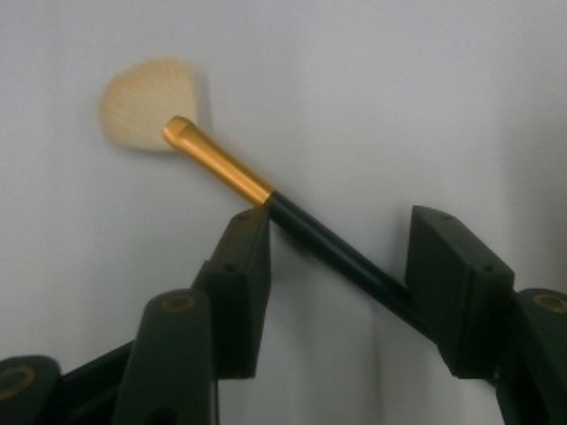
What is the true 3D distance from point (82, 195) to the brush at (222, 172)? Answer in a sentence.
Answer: Measured point to point, point (82, 195) and the brush at (222, 172) are 4.2 cm apart.
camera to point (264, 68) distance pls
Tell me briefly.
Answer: The depth at point (264, 68) is 11.3 cm.
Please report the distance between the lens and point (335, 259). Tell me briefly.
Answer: The camera's distance to point (335, 259) comes out to 10.3 cm.
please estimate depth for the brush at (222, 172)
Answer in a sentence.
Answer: The image puts the brush at (222, 172) at a depth of 10.7 cm.
